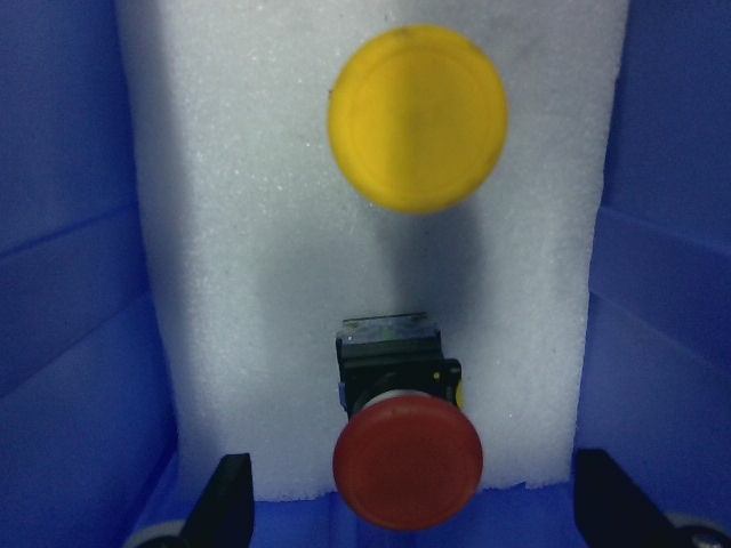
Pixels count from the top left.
Would you say point (x=496, y=377) is behind point (x=31, y=280), depth-wise, from the camera's view? (yes/no)
Answer: Yes.
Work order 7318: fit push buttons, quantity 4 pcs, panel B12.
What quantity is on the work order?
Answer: The work order lists a quantity of 4 pcs.
closest to cam between point (x=33, y=323) and the white foam at (x=230, y=287)?
Answer: Point (x=33, y=323).
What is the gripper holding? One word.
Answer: Nothing
Estimate depth: the yellow button at (x=417, y=118). I need it in cm. Roughly is fine.
Answer: Approx. 11 cm.
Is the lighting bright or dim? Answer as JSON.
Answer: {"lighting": "dim"}
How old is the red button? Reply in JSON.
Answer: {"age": null, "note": "can't tell from the photo"}
what is distance of the red button at (x=408, y=460) to the camera
I need it in cm. Roughly is fine.
Answer: Approx. 13 cm.
